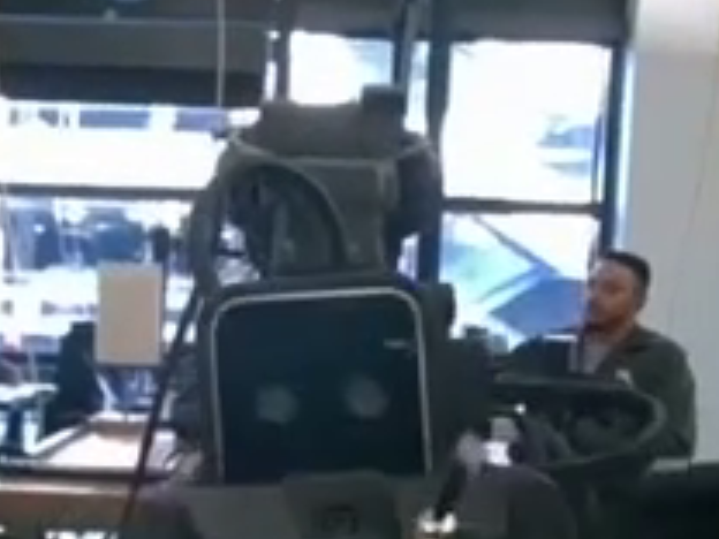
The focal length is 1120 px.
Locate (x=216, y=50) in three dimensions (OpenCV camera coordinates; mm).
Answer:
(-586, -866, 4597)

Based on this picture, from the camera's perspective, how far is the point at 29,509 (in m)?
1.801

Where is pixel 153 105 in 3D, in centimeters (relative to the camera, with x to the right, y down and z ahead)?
(-83.5, -65.0, 456.3)

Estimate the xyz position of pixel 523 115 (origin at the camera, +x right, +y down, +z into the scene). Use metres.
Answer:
(0.650, -0.607, 4.742)

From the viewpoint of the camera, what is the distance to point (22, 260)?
4480 millimetres

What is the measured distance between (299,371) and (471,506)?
0.052 meters

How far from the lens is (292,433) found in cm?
22.4

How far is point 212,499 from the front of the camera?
18.8 cm

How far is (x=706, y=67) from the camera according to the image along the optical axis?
15.222 ft

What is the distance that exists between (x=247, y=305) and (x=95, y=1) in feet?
15.113

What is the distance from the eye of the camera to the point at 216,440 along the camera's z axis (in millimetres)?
222

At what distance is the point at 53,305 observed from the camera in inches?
176.14

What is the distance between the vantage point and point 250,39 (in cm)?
463.5

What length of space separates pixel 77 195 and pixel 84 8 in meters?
0.747

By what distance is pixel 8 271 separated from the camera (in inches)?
176.17
